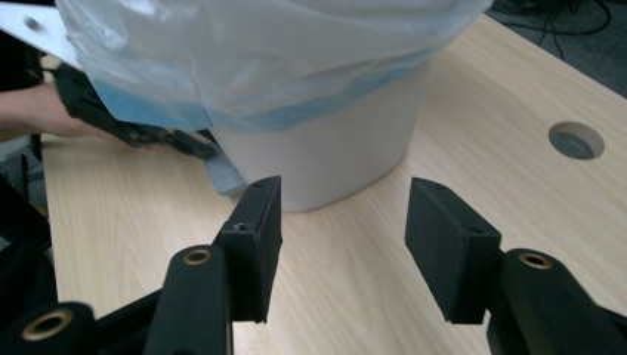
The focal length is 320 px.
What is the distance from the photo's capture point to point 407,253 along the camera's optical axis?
28.4 centimetres

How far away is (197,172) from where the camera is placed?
14.05 inches

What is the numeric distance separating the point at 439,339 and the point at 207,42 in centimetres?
25.6

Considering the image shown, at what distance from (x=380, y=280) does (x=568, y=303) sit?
0.230 meters

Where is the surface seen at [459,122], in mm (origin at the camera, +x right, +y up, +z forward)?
(160, 61, 352)

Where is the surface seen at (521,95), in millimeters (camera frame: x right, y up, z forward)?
(236, 93, 362)

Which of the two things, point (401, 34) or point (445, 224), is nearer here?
point (445, 224)

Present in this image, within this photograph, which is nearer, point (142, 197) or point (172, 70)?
point (172, 70)

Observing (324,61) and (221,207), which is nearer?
(324,61)

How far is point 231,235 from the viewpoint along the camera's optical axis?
0.072 metres

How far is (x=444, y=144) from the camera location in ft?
1.112

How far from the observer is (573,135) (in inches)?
13.46

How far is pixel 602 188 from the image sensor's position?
295 mm

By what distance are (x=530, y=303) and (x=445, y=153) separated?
11.74 inches

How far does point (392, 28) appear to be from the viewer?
0.151 metres

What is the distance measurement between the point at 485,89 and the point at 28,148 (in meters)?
1.693

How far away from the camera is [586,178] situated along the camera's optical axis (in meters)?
0.303

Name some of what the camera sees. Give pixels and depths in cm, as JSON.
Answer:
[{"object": "blue-edged plastic bag", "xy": [259, 61], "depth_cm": 14.4}]
